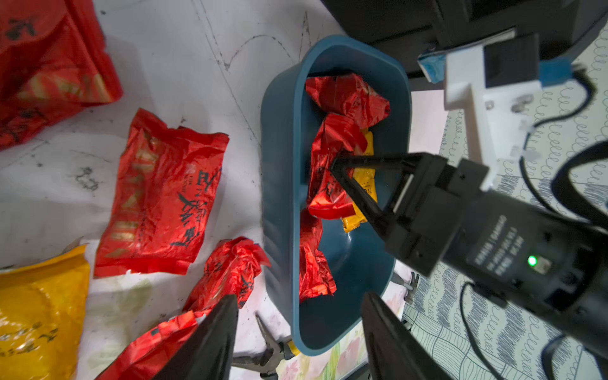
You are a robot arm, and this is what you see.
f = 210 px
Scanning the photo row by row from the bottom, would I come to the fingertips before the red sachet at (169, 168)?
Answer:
Yep.
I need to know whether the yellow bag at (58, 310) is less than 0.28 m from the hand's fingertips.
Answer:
Yep.
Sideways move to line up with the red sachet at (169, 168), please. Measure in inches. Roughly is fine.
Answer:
3 in left.
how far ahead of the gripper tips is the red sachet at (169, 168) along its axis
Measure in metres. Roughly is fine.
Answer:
0.05 m.
